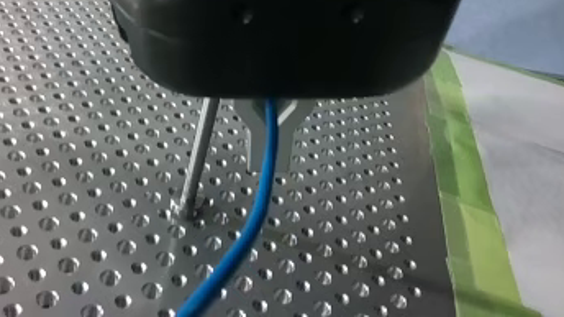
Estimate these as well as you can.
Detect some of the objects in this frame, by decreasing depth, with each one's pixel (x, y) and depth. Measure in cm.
- green tape: [482, 278]; 28.7 cm
- metal rod: [202, 138]; 24.8 cm

